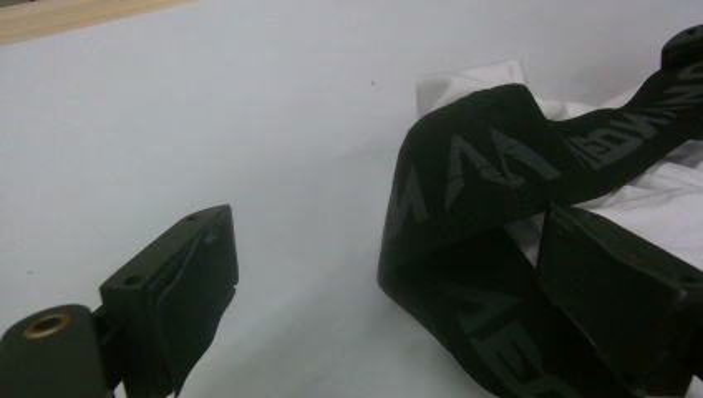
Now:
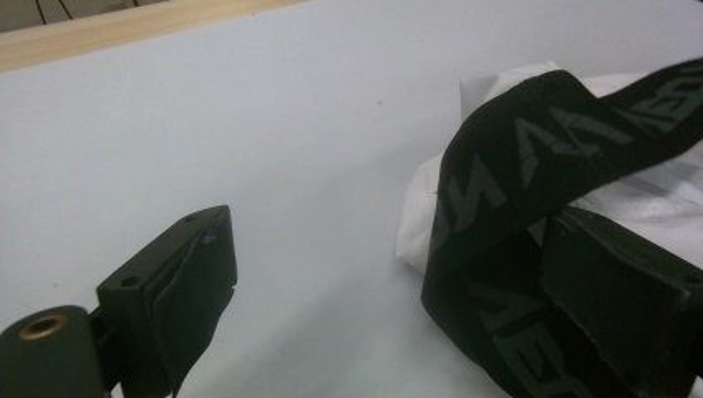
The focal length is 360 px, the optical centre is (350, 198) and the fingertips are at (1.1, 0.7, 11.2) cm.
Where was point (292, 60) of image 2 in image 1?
[283, 43]
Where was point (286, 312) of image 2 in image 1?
[273, 307]
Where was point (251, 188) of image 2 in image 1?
[242, 180]
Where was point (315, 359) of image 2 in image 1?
[301, 354]
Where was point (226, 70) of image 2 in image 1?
[218, 51]
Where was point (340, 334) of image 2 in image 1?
[327, 329]
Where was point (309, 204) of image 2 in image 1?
[299, 197]
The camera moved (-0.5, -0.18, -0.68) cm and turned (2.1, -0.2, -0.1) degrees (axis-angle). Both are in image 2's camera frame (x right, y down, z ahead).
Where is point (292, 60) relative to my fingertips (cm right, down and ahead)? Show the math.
Same point in image 1: (283, 43)
Lens distortion: small
With the camera's turn undone = (283, 43) rotated by (-2.1, 0.2, 0.1) degrees = (286, 58)
Parallax in x = 286 - 292 = -6 px, too small to triangulate
Depth by eye ~ 24.5 cm
Right of the camera = (x - centre x) * depth / focal length = (292 - 350) * 24.5 / 360 = -3.9 cm
Down from the camera = (y - centre y) * depth / focal length = (60 - 198) * 24.5 / 360 = -9.4 cm
From the fingertips = (right, down, depth) - fingertips = (-3.9, -9.4, 24.5) - (1.1, 0.7, 11.2) = (-5.0, -10.1, 13.3) cm
If I closed now, would that point be between the fingertips? no
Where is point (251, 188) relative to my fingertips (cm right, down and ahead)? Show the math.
Same point in image 1: (242, 180)
Lens distortion: small
With the camera's turn undone = (242, 180) rotated by (-2.1, 0.2, 0.1) degrees = (244, 193)
Parallax in x = 244 - 251 = -7 px, too small to triangulate
Depth by eye ~ 17.5 cm
Right of the camera = (x - centre x) * depth / focal length = (251 - 350) * 17.5 / 360 = -4.8 cm
Down from the camera = (y - centre y) * depth / focal length = (188 - 198) * 17.5 / 360 = -0.5 cm
From the fingertips = (right, down, depth) - fingertips = (-4.8, -0.5, 17.5) - (1.1, 0.7, 11.2) = (-5.9, -1.2, 6.3) cm
If I closed now, would that point be between the fingertips? no
